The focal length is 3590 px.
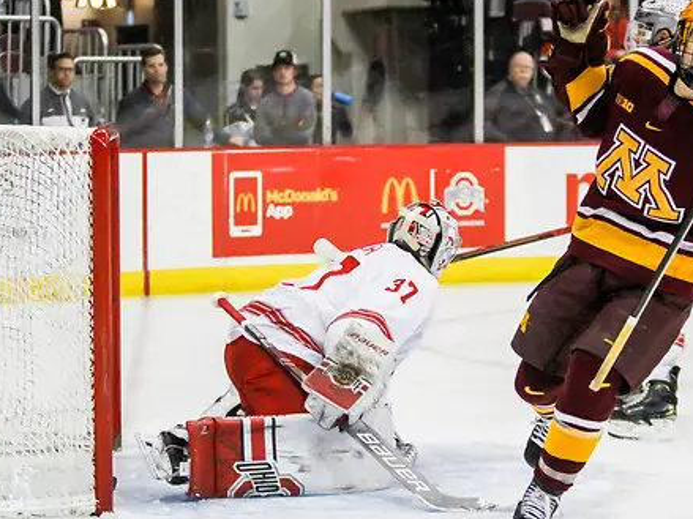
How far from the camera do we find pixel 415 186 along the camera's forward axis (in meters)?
17.8

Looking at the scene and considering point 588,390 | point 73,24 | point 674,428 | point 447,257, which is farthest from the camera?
point 73,24

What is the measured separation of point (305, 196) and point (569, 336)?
9658 millimetres

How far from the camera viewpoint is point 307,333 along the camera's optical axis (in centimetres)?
839

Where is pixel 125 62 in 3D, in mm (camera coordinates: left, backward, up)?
(1096, -17795, 979)

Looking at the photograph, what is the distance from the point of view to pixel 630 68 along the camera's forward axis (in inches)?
298

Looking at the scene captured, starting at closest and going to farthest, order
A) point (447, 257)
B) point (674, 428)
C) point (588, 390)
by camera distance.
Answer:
point (588, 390) < point (447, 257) < point (674, 428)

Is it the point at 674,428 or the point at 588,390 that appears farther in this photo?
the point at 674,428

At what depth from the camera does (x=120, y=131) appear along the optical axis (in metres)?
17.5

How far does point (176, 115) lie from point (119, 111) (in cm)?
28

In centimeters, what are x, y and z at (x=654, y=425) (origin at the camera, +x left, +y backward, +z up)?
(-88, -1024, -47)

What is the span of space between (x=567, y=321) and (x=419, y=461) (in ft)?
5.16

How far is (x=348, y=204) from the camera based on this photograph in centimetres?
1750

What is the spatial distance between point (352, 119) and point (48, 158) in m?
10.8

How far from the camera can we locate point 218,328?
14416 mm

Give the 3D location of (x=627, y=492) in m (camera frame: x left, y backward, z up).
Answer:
(-0.68, -8.66, -0.56)

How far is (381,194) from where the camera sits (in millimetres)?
17638

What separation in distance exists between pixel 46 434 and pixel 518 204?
33.2 feet

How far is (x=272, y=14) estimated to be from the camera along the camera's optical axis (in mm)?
18336

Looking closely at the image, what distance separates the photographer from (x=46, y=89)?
56.3 feet

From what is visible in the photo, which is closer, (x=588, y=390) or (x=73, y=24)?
(x=588, y=390)

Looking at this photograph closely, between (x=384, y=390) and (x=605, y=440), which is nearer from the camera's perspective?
(x=384, y=390)

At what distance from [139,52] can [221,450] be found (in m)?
9.88
